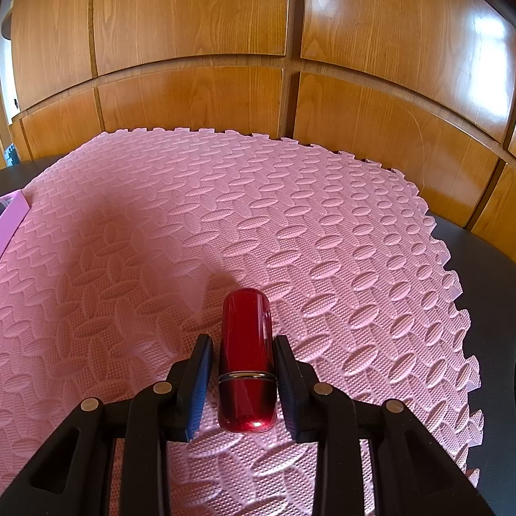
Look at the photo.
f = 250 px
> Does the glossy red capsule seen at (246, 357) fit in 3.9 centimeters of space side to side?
Yes.
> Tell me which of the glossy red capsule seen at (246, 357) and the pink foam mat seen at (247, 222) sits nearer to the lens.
glossy red capsule
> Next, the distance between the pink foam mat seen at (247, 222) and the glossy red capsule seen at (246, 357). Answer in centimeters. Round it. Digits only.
12
